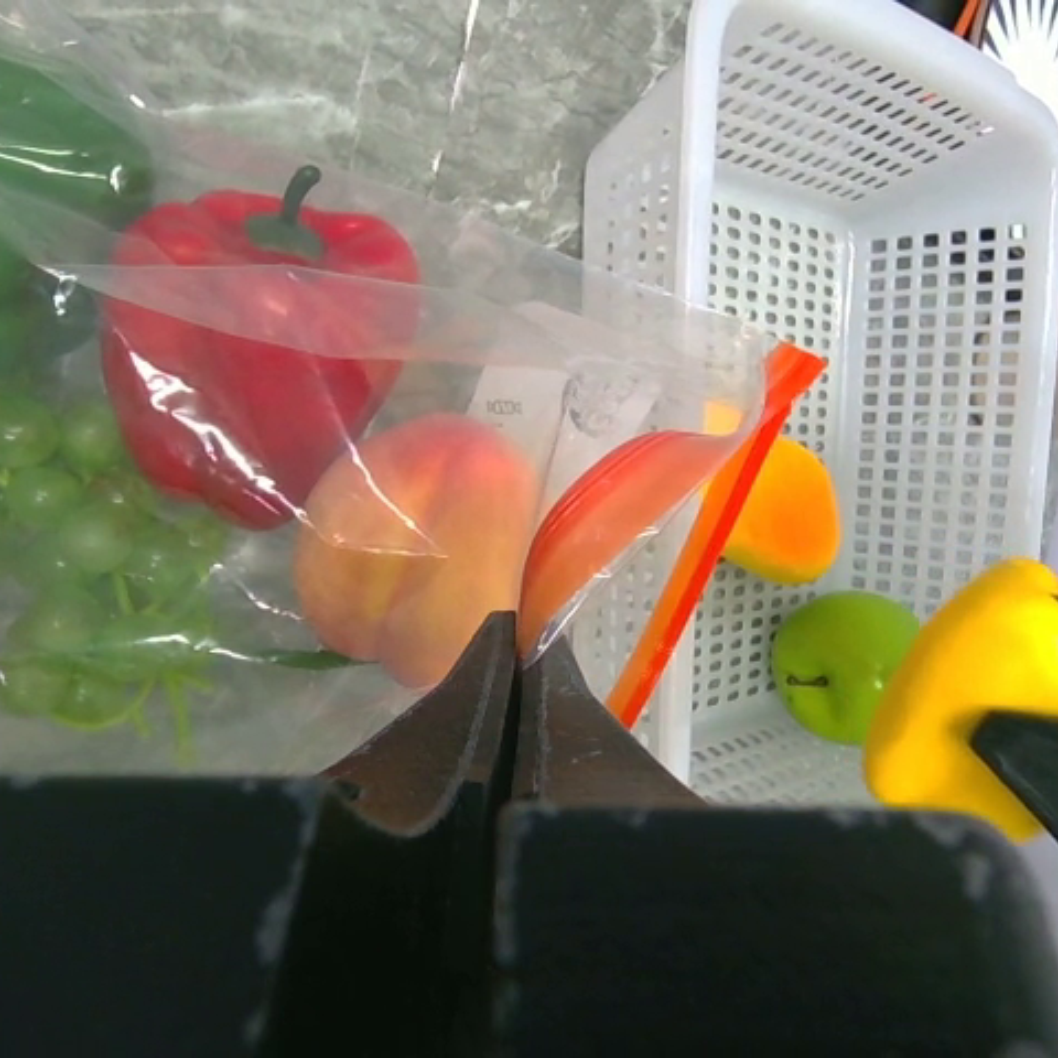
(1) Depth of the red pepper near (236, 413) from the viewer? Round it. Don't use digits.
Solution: twenty-four centimetres
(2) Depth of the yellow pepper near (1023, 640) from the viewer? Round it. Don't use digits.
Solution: twenty-four centimetres
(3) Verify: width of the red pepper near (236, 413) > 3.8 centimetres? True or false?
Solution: true
